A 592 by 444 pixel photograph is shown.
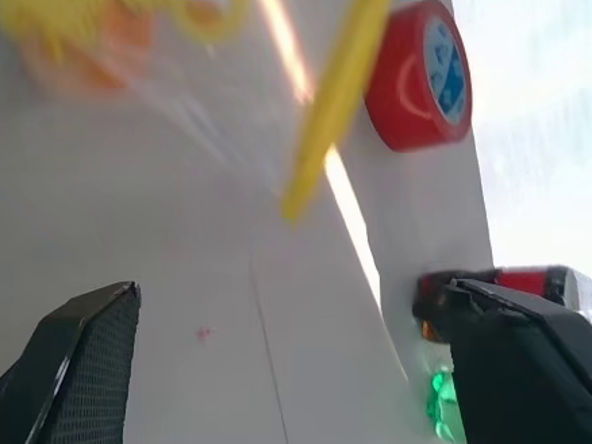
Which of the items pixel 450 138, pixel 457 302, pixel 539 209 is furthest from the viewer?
pixel 539 209

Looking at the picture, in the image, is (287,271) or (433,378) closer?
(287,271)

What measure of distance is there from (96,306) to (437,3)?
0.410m

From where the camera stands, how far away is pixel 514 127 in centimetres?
78.8

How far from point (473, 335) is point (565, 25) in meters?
0.776

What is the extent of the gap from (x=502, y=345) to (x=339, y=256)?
28.1 centimetres

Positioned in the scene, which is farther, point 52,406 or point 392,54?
point 392,54

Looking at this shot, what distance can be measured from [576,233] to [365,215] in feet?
1.634

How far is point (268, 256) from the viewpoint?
29.6cm

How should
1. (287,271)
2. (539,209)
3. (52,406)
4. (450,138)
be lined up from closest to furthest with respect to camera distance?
(52,406), (287,271), (450,138), (539,209)

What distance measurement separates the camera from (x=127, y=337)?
0.307ft

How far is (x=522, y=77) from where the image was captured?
0.773 m

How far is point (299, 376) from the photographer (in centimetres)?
31.0

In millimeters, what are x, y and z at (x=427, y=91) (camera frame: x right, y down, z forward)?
(93, -93, 394)

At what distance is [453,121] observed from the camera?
432 mm

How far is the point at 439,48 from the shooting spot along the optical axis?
42.6cm

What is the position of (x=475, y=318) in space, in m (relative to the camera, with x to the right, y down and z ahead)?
(0.028, 0.016, 0.088)

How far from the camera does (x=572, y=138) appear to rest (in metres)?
0.749

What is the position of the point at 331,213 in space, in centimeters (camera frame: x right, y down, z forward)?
(2.3, -0.6, 35.6)

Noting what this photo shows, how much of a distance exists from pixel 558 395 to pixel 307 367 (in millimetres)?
261

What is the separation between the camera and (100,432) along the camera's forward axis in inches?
2.90

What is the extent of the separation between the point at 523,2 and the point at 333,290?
608mm
